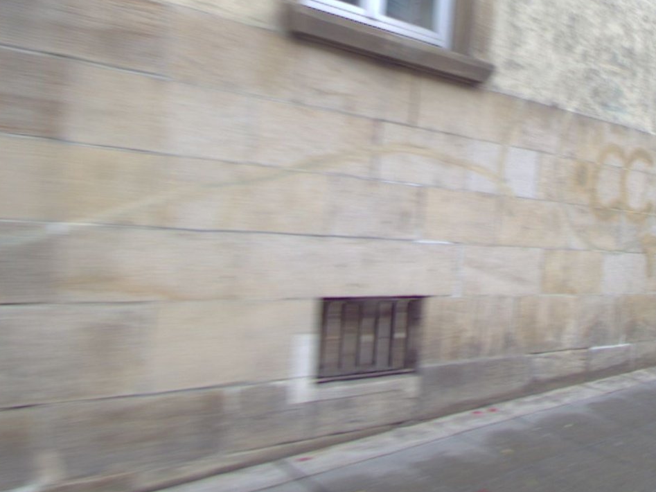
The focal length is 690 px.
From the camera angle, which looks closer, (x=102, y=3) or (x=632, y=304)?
(x=102, y=3)

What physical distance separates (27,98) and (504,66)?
275 centimetres

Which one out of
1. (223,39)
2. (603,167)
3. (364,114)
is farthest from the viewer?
(603,167)

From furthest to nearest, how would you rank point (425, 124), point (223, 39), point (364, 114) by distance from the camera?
point (425, 124) → point (364, 114) → point (223, 39)

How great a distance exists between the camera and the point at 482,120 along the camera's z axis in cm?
410

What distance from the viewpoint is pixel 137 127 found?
295cm

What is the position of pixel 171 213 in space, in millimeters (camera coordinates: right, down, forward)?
(-669, -140, 3049)

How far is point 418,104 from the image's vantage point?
12.5 ft

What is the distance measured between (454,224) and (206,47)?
5.80 ft

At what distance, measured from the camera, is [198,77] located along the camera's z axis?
3.06 metres

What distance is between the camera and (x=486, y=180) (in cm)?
418

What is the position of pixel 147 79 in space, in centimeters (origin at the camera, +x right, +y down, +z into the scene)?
(-75, -68, 295)

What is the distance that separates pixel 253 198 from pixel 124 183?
1.97 feet

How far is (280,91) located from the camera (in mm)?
3303

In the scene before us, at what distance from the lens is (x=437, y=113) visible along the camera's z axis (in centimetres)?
391

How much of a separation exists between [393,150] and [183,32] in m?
1.27

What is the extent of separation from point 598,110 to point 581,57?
0.40 metres

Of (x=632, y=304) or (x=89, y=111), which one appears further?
(x=632, y=304)

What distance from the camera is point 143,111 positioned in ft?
9.68

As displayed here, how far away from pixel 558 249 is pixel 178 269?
2727mm

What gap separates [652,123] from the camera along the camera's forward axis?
5214 mm

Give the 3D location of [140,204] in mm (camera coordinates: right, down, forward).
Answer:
(-780, -174, 2983)

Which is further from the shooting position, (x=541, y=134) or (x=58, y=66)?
(x=541, y=134)
